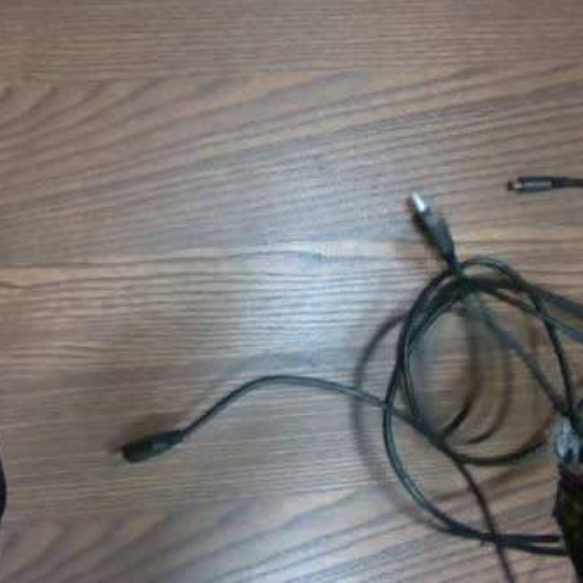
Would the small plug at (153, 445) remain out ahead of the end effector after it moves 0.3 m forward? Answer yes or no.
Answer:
No
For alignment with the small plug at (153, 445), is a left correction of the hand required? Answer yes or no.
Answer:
Yes
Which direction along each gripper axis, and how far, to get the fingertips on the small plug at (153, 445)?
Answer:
Left 0.082 m, down 0.181 m, forward 0.198 m
